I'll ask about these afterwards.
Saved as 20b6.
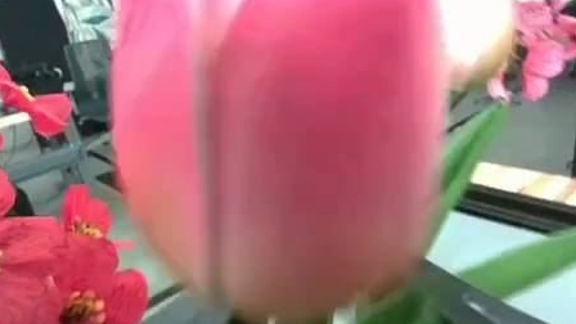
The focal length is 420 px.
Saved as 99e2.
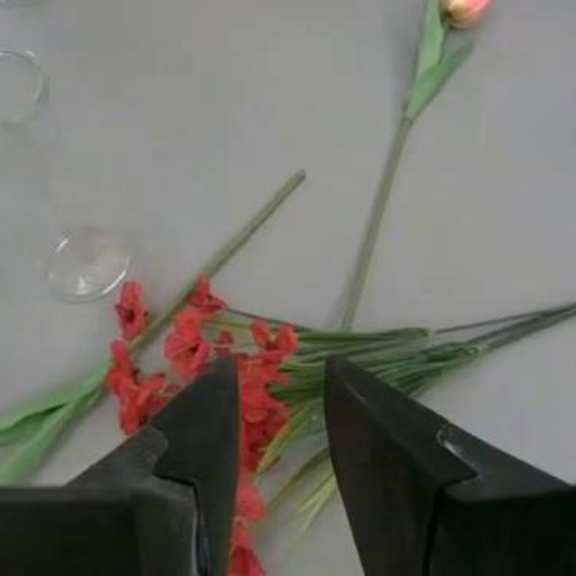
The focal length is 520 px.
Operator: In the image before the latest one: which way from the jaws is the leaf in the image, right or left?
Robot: right
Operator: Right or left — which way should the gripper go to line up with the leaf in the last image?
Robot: right
